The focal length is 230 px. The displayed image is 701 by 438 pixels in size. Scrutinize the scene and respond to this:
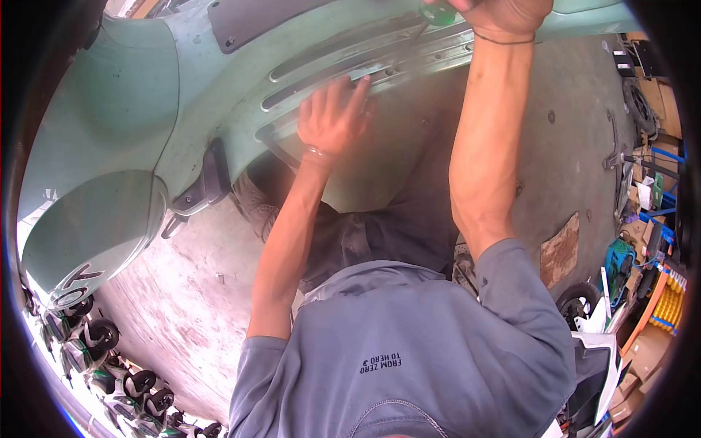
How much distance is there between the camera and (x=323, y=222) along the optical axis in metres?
0.50

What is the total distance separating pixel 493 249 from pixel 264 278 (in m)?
0.30

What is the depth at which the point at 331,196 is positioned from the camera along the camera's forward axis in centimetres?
73.3

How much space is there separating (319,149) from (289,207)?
0.329ft

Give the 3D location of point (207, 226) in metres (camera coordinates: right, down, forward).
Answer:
(-0.561, 0.036, 0.747)

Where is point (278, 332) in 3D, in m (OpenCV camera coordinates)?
(-0.101, 0.160, 0.271)

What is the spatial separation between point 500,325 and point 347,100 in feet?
1.07

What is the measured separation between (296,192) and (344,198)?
1.292 feet

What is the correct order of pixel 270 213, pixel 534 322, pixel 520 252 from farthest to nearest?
pixel 270 213 > pixel 520 252 > pixel 534 322

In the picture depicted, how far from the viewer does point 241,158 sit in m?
0.31

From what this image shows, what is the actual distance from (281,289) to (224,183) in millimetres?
185

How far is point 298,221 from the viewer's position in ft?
1.08

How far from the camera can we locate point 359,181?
70.8 cm

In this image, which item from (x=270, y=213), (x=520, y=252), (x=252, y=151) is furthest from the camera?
(x=270, y=213)

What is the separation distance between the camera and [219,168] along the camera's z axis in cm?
29.7

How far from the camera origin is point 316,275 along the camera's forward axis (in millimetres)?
468

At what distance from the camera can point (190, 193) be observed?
1.028ft

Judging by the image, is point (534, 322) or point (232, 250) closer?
point (534, 322)

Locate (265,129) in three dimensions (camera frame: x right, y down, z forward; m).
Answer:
(-0.129, -0.133, 0.304)

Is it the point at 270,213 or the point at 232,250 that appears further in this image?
the point at 232,250

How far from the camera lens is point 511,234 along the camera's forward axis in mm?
227

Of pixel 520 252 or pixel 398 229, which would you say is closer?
pixel 520 252

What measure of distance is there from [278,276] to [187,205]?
209mm
